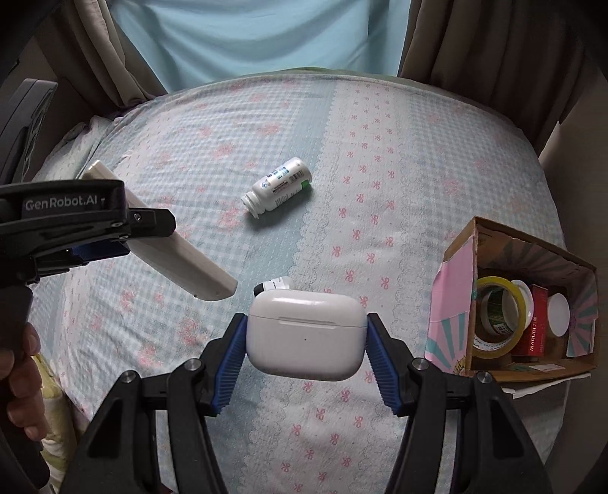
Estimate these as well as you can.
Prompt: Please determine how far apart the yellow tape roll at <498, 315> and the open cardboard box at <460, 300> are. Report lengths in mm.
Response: 84mm.

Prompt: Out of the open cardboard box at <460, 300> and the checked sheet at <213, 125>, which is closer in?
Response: The open cardboard box.

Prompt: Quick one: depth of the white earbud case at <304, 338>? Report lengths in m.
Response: 0.100m.

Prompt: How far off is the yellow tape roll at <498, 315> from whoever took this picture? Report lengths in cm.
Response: 21.0cm.

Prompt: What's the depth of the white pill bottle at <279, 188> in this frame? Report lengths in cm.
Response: 32.3cm.

